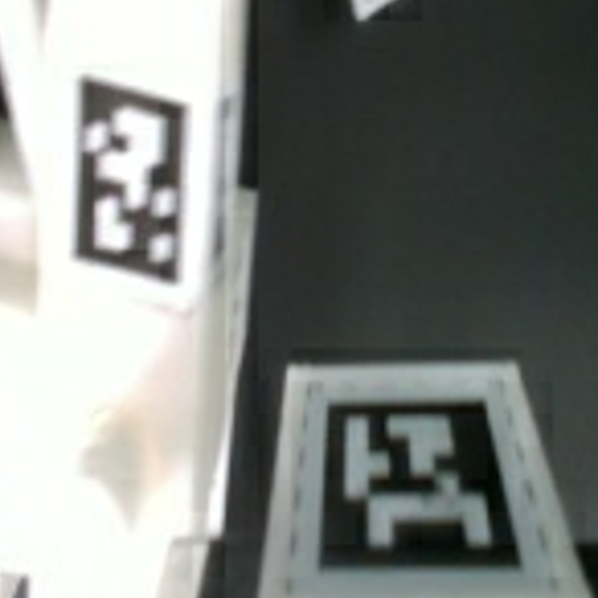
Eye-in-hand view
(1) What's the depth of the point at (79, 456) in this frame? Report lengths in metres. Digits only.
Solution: 0.14
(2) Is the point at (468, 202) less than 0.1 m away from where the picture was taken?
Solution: no
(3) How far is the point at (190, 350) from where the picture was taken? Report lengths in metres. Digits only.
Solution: 0.13
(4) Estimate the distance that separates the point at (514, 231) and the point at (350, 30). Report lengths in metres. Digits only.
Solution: 0.07
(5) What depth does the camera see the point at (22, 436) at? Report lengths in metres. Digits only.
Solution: 0.14
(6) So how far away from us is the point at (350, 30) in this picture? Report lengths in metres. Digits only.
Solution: 0.22
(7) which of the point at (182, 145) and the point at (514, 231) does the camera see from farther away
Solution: point at (514, 231)
